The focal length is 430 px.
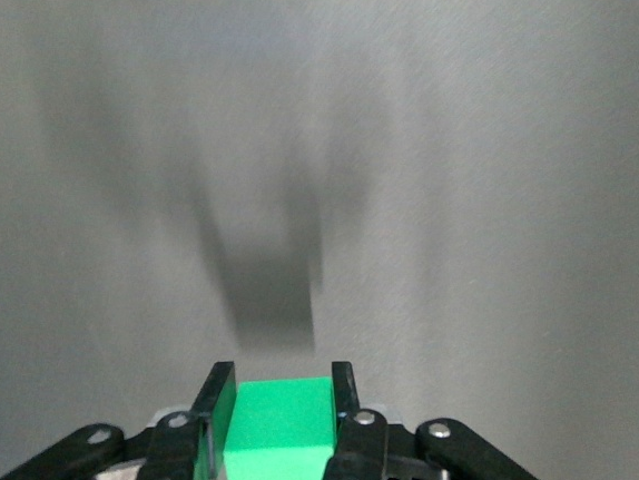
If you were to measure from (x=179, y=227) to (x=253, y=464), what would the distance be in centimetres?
10.5

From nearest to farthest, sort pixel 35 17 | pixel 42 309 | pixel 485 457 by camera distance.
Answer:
pixel 485 457, pixel 35 17, pixel 42 309

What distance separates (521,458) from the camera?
221mm

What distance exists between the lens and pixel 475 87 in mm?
174

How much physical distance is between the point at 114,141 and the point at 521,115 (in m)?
0.169

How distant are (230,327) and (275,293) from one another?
0.028 metres

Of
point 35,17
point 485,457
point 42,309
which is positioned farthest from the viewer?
point 42,309

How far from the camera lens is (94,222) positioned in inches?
7.46

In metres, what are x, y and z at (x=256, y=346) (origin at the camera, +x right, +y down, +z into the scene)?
(-0.030, 0.051, 0.205)

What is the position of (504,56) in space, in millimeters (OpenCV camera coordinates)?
(73, -72, 170)

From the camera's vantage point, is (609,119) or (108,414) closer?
(609,119)

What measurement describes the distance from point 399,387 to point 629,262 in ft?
0.386

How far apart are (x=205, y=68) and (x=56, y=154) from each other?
7.5 cm

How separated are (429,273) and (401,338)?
3.4 centimetres

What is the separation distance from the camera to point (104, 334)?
204 mm

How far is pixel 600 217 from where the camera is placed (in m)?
0.187

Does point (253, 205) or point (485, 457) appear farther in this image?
point (253, 205)

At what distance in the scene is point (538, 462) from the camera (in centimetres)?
22.1

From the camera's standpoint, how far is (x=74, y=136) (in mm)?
180

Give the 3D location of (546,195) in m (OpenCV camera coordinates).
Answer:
(0.096, -0.019, 0.185)

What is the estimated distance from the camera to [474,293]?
7.76 inches

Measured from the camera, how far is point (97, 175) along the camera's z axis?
184 mm

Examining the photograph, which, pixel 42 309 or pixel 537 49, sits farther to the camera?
pixel 42 309
